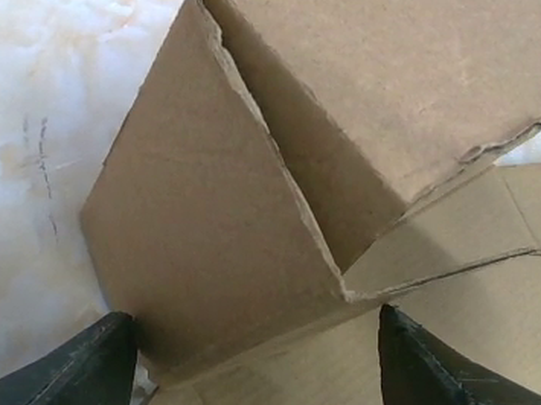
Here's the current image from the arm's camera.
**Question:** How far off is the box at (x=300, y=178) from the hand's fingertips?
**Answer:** The gap is 6.4 centimeters.

